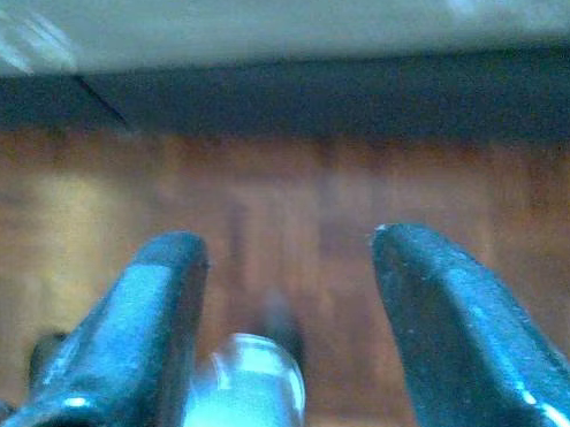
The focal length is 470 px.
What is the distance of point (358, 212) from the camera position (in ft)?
2.204

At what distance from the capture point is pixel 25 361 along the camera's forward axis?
0.661 m

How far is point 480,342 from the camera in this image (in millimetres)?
62

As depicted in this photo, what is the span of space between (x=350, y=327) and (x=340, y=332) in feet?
0.052

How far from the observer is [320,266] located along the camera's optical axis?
26.25 inches

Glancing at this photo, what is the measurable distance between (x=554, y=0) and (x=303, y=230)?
1.315 feet

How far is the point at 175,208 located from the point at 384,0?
1.368 feet

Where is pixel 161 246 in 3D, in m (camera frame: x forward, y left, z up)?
(0.083, 0.022, -0.006)

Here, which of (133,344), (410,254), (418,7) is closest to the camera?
(133,344)

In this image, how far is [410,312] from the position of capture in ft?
0.275

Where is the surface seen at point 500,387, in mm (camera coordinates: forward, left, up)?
(58, -27, -22)

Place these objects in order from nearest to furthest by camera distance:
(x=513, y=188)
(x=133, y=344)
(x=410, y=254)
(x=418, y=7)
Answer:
(x=133, y=344) → (x=410, y=254) → (x=418, y=7) → (x=513, y=188)

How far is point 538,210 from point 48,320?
718 millimetres

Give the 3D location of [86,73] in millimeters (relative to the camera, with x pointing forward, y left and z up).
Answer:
(511, 221, 156)

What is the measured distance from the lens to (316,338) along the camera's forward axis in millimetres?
654

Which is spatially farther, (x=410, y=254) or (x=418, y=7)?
(x=418, y=7)

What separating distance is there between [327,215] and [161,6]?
1.231ft

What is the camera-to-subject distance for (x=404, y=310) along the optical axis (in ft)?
0.288

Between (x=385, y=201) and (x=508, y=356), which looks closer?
(x=508, y=356)

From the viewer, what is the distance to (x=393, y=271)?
9.2 cm

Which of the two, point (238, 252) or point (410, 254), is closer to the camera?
point (410, 254)

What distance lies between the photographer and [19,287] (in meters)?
0.667
